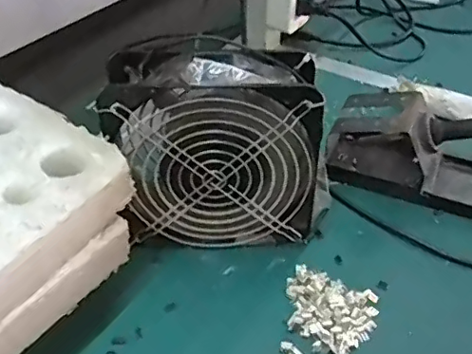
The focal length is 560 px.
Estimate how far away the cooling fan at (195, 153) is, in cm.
41.7
